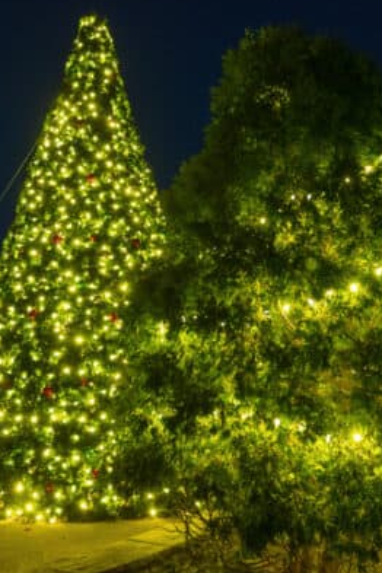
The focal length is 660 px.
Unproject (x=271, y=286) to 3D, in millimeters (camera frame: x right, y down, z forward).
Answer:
(479, -1, 3915)

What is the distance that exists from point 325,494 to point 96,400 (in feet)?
10.8

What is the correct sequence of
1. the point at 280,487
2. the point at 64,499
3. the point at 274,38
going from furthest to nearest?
1. the point at 64,499
2. the point at 274,38
3. the point at 280,487

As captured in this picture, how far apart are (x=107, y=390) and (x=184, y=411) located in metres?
2.83

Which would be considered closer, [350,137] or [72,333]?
[350,137]

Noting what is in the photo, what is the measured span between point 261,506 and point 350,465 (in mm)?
546

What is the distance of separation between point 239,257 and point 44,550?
307 cm

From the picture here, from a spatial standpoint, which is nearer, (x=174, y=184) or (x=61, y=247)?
(x=174, y=184)

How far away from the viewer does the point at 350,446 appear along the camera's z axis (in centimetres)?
378

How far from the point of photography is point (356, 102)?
406 centimetres

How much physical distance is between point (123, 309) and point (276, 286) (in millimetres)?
1058

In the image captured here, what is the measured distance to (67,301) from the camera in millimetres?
6845

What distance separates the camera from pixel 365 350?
3641mm

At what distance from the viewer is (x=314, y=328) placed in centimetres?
377

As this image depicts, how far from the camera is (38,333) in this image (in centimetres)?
677

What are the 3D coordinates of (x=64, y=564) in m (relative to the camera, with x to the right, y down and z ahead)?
(-0.82, 1.81, 4.26)

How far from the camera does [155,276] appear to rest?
14.1 feet

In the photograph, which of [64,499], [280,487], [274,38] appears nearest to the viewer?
[280,487]

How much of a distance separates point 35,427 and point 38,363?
650 mm

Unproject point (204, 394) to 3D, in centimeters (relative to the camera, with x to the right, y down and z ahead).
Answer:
(8, 64, 392)

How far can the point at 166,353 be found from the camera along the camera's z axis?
4184 mm

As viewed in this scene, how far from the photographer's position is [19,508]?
6420 mm

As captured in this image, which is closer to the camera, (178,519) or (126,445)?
(126,445)
